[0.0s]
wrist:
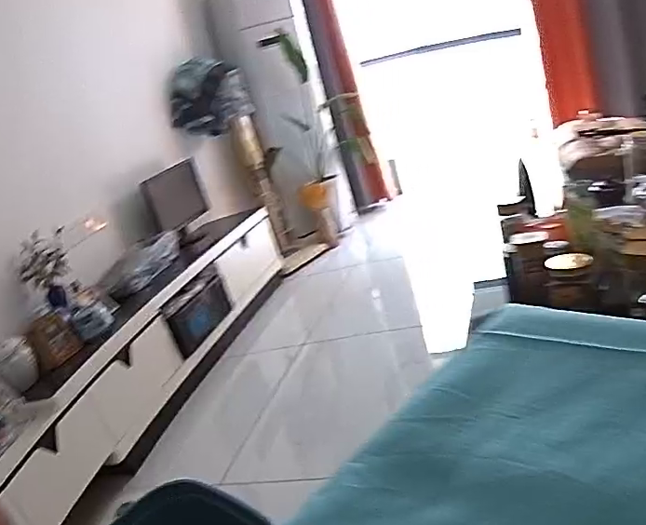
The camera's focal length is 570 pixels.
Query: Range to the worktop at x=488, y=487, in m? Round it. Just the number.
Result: 0.3
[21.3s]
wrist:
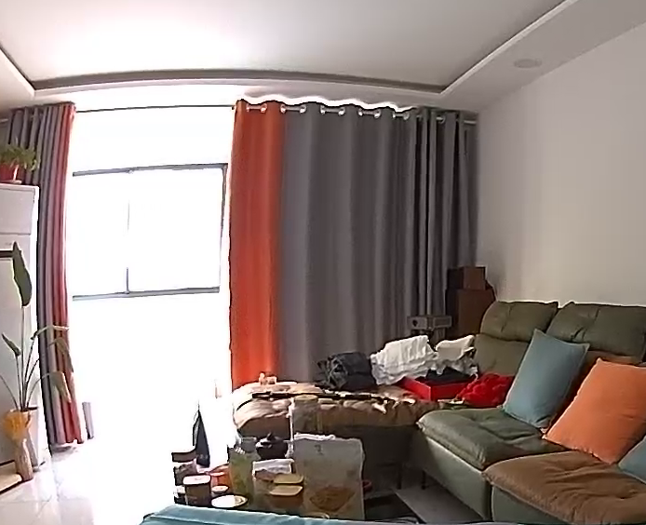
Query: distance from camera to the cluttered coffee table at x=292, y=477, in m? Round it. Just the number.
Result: 1.3
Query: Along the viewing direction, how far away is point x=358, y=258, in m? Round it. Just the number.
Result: 4.1
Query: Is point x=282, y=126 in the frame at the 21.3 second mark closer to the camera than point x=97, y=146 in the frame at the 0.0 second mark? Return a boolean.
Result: False
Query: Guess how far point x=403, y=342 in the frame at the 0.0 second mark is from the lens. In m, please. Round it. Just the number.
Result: 2.1
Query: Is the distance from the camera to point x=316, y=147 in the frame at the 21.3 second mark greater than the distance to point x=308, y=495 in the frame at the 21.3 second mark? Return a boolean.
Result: True
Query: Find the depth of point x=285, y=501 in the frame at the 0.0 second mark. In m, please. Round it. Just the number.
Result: 1.5
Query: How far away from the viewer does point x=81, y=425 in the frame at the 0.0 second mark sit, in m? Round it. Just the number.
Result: 1.7
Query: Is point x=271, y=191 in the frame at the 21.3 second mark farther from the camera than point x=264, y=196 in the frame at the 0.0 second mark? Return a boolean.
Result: True
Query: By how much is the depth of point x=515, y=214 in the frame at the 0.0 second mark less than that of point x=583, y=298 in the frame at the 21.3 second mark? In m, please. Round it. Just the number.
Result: 1.4
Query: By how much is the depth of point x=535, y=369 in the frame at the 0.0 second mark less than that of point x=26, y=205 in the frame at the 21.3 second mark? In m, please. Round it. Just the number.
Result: 3.1
